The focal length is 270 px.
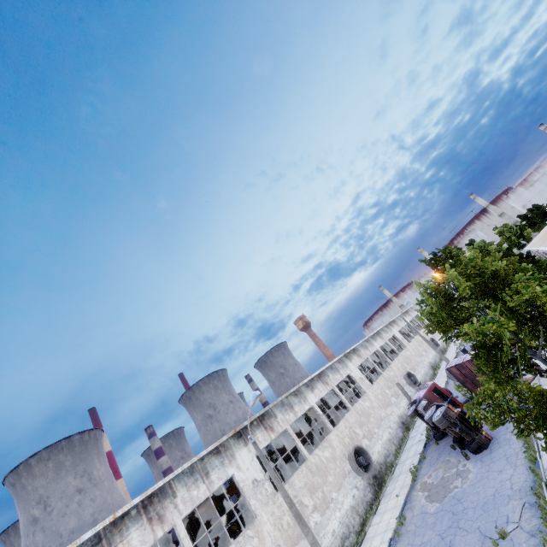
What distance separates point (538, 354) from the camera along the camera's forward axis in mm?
8273

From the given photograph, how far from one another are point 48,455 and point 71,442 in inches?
212

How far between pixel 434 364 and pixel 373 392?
20602mm

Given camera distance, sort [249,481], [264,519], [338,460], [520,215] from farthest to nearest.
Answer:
[520,215], [338,460], [249,481], [264,519]

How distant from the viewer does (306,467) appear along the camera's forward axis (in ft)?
66.1

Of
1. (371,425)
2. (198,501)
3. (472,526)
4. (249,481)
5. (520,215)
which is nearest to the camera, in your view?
(472,526)

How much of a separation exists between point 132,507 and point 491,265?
26312mm

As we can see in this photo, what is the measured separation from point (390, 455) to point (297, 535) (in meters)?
12.7

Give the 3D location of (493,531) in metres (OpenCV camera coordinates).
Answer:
(9.06, 10.61, 11.26)

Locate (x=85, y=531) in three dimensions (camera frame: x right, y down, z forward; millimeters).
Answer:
(-46944, 64481, 68438)

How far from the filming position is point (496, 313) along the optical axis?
63.5ft

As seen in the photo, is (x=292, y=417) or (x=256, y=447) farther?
(x=292, y=417)

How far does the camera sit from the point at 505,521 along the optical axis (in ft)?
37.0

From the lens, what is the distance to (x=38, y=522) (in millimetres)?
68812

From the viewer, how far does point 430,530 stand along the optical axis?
46.2ft

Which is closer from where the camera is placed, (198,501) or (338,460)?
(198,501)

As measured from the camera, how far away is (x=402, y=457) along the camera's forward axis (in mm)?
24344

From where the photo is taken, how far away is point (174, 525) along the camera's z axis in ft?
46.6

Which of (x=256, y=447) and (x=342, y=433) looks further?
(x=342, y=433)

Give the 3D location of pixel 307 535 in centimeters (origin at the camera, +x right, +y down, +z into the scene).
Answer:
(158, 1229, 1283)

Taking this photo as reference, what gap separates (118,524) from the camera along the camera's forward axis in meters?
13.1

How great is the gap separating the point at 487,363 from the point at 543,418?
1.85 meters

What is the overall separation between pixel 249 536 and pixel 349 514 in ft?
26.3
